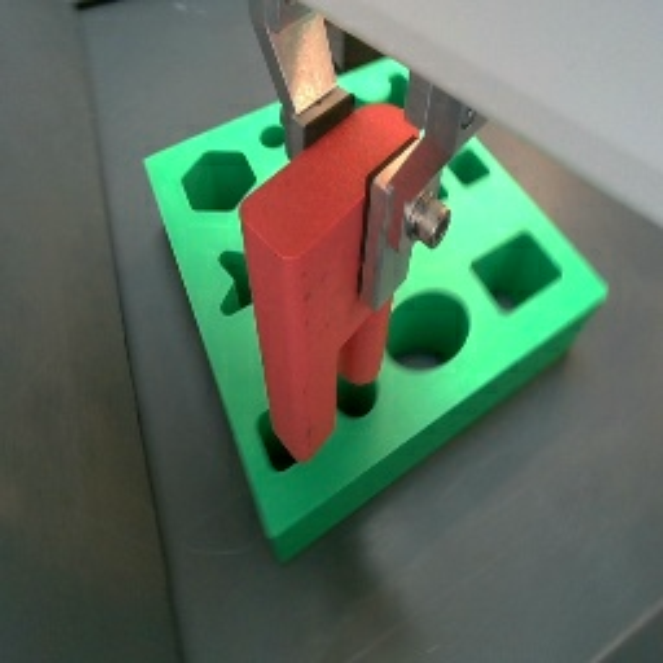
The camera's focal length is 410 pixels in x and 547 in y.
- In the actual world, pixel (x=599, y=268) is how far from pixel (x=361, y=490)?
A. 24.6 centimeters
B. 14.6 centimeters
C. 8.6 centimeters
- A
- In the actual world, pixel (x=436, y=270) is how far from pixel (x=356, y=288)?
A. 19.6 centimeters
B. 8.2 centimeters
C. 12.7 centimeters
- C
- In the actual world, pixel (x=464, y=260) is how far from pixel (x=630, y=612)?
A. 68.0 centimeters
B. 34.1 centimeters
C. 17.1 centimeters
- C
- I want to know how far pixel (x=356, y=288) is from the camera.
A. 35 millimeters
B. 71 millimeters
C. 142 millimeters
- C
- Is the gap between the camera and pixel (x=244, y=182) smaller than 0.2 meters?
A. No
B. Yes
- A
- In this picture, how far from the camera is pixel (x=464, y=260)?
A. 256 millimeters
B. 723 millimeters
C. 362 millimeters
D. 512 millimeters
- A
